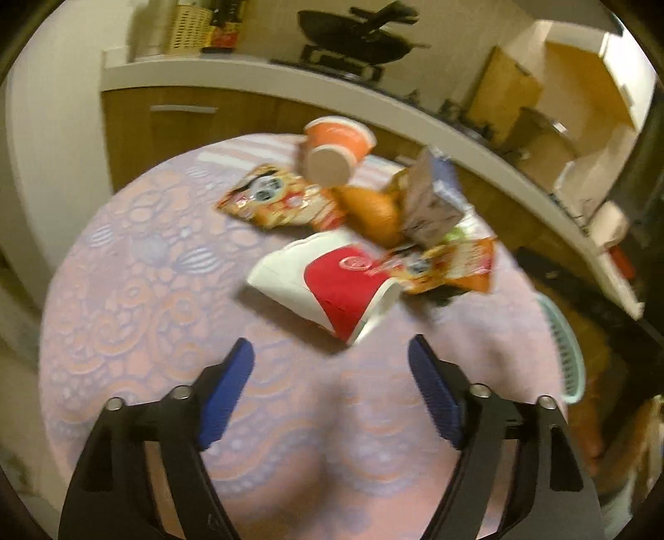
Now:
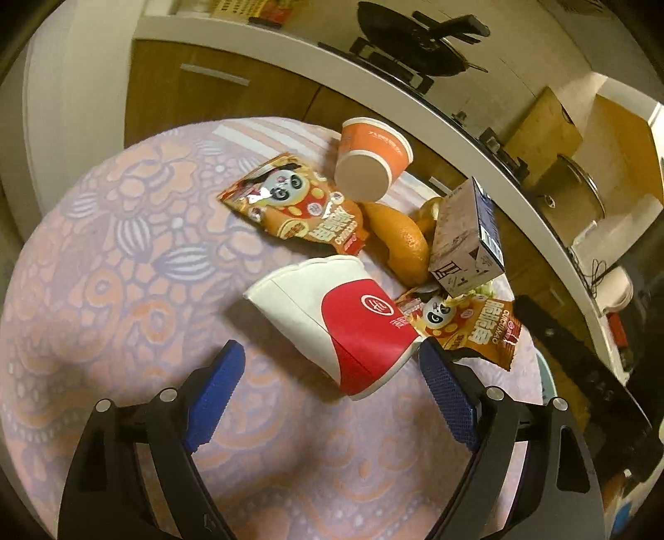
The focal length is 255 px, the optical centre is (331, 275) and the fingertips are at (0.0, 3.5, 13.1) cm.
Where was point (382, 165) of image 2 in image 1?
[345, 153]
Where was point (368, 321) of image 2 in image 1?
[348, 278]
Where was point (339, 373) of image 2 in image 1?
[329, 322]
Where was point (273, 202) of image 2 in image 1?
[260, 203]
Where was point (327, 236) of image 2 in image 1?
[306, 219]
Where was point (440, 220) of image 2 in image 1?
[408, 188]
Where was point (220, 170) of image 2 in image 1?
[210, 187]
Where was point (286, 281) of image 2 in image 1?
[274, 262]
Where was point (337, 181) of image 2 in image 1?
[309, 176]
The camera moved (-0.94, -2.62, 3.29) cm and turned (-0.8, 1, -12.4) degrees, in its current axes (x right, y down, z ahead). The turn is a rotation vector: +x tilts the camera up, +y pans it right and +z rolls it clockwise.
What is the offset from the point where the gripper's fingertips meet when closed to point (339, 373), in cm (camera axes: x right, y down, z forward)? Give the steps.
Same point in image 1: (329, 322)
Lens distortion: too large to triangulate
Estimated depth ≈ 11.2 cm
Right of the camera ≈ 0.4 cm
Down from the camera ≈ 4.5 cm
Offset = (right, down, depth) − fingertips = (0.4, 4.5, 11.2) − (0.0, 3.5, 13.1) = (0.4, 1.0, -1.9) cm
Between the fingers? yes
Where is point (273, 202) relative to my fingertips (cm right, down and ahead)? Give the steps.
Same point in image 1: (260, 203)
Lens distortion: too large to triangulate
Estimated depth ≈ 17.1 cm
Right of the camera ≈ -4.1 cm
Down from the camera ≈ -5.1 cm
Offset = (right, down, depth) − fingertips = (-4.1, -5.1, 17.1) − (0.0, 3.5, 13.1) = (-4.1, -8.6, 4.0) cm
Between the fingers? no
